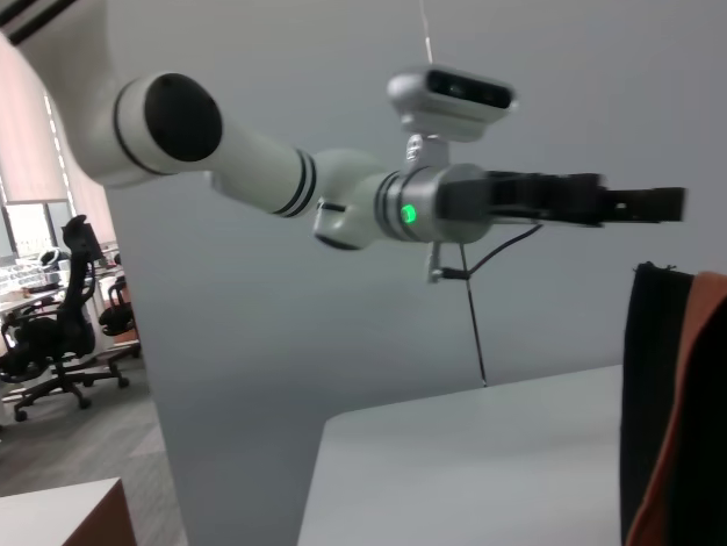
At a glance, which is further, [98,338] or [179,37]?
[98,338]

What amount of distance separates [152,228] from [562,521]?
0.554 metres

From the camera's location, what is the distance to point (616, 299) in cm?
82.2

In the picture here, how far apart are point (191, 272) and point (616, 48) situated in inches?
21.38

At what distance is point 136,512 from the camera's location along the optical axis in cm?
218.9

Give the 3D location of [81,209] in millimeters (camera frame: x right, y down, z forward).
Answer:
(-1939, -436, 4907)

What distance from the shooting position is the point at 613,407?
693 mm

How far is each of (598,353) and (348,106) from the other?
410 millimetres

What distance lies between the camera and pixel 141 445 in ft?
9.220

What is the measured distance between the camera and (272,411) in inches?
33.79

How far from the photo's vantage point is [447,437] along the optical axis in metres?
0.698

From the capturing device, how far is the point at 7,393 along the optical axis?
3.917m

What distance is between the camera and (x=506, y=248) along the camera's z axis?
2.680ft

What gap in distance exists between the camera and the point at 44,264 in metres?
4.288

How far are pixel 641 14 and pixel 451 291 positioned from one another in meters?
0.366

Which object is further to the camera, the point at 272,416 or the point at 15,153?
the point at 15,153

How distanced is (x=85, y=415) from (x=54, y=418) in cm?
18.9

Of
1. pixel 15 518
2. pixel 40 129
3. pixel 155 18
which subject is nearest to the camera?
pixel 155 18

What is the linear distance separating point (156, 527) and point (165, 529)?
3.9 centimetres

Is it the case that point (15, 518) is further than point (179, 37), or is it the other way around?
point (15, 518)

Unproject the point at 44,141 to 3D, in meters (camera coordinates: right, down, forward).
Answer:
(-2.116, -0.876, 4.745)

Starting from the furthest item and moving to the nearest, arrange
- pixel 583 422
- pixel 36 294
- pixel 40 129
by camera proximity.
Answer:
pixel 40 129 → pixel 36 294 → pixel 583 422

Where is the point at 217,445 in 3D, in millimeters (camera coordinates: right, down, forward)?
(-179, 212, 868)
